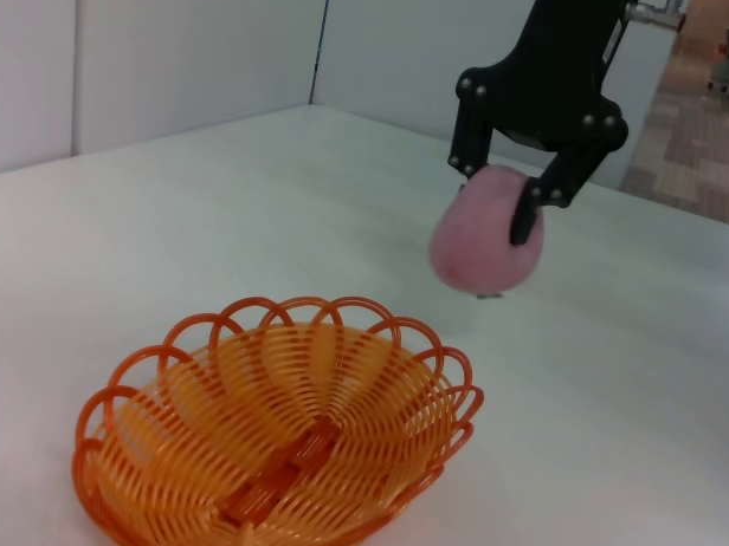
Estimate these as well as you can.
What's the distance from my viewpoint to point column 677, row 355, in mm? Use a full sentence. Along the camera's viewing axis, point column 677, row 355 is 443 mm out.
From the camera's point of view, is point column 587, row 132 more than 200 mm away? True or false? True.
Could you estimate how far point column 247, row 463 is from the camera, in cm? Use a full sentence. Measured from the camera, point column 247, row 463 is 27.7 cm away.
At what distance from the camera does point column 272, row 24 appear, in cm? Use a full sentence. The distance between the lens and point column 272, row 24 is 72.4 cm.
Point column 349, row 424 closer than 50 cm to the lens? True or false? True.
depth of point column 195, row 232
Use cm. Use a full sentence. Relative to the camera, point column 195, row 232 sits at a depth of 47.1 cm.
